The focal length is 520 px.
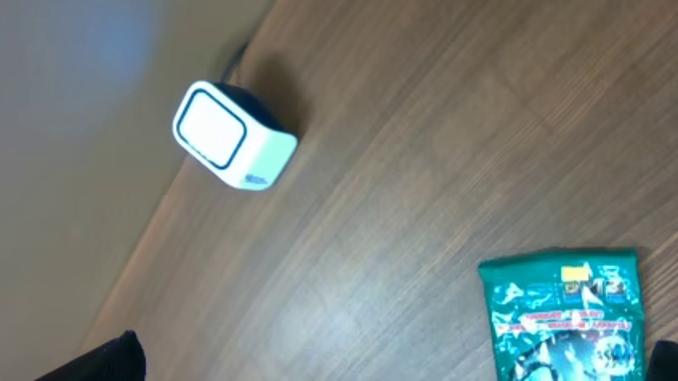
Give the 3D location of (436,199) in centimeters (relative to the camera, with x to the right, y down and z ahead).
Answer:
(10.1, 0.9, 52.7)

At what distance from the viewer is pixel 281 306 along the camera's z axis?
66.9cm

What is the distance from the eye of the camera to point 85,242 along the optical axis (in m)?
0.790

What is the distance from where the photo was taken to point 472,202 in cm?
50.2

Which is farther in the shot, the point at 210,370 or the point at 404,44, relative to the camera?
the point at 210,370

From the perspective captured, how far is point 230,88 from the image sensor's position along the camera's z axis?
628mm

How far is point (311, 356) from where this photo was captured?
0.640 meters

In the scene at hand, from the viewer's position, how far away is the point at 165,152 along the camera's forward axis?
2.464ft

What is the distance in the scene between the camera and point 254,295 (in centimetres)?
69.9

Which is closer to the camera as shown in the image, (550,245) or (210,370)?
(550,245)

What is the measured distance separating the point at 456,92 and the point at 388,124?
85 mm

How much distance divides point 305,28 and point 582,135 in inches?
13.77

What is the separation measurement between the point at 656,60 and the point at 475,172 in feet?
0.607

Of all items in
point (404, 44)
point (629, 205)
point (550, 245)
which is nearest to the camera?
point (629, 205)

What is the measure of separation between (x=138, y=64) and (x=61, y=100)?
0.089 metres

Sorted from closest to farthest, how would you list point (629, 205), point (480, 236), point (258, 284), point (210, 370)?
point (629, 205) < point (480, 236) < point (258, 284) < point (210, 370)

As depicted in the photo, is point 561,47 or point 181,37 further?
point 181,37

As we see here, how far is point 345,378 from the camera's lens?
61.0cm

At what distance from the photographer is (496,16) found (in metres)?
0.479

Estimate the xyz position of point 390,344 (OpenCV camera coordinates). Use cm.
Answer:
(5.7, 16.9, 56.9)

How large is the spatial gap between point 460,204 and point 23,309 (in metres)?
0.679

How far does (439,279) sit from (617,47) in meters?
0.275

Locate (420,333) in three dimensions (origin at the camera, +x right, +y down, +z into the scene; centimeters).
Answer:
(8.7, 15.0, 54.4)
